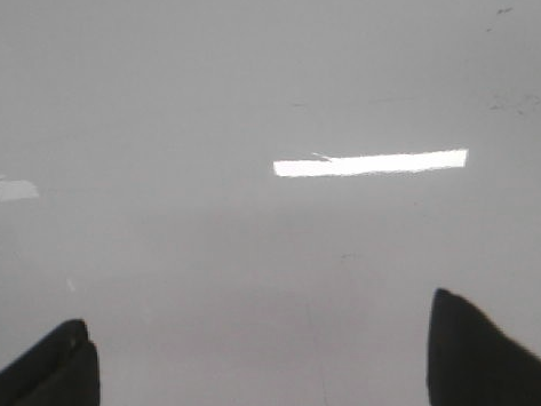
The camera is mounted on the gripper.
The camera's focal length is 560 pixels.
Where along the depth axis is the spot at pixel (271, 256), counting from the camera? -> 37.2 cm
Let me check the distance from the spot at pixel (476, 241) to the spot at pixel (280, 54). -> 17.3 cm
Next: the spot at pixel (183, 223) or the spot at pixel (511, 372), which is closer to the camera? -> the spot at pixel (511, 372)
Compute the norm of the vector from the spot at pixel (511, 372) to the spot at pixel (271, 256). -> 28.7 cm
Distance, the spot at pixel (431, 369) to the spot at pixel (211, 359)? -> 27.8 cm
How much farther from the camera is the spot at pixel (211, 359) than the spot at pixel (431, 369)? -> 25.8 cm
